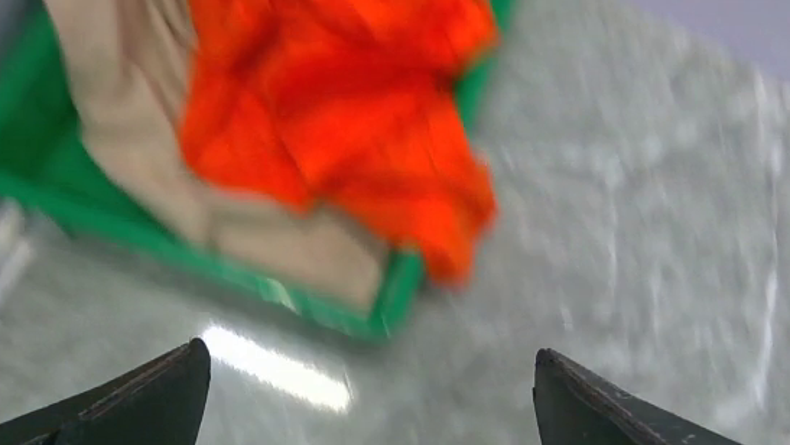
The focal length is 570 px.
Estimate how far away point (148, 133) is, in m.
0.342
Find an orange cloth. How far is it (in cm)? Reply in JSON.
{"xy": [338, 46], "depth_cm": 32.7}
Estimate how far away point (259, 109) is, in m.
0.351
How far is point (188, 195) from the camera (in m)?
0.335
